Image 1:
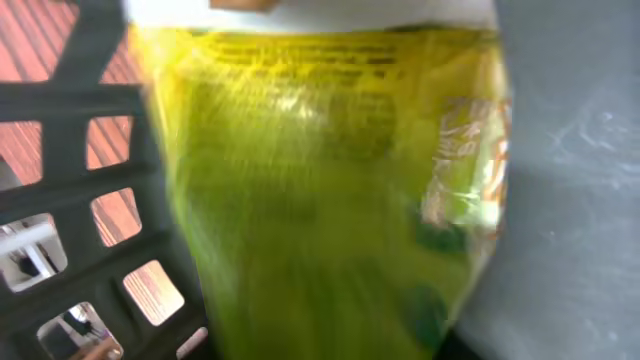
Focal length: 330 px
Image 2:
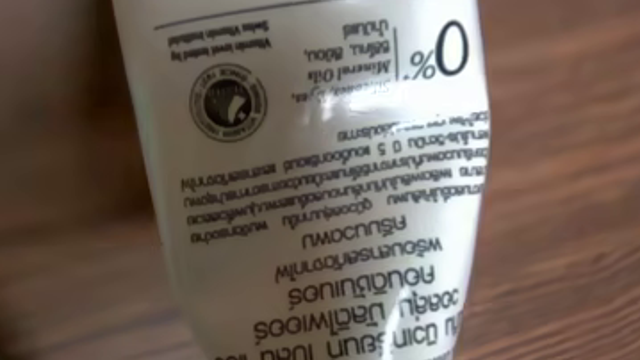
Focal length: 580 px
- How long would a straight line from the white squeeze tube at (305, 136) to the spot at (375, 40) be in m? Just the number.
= 0.014
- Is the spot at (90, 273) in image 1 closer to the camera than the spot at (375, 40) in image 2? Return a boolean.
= false
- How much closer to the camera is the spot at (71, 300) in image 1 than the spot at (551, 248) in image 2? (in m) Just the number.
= 0.103
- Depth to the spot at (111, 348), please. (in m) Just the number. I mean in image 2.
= 0.158
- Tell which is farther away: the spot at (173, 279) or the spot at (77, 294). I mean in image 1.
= spot at (173, 279)
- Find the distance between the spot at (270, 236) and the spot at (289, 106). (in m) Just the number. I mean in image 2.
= 0.015
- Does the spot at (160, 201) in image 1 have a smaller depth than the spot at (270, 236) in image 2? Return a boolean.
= false
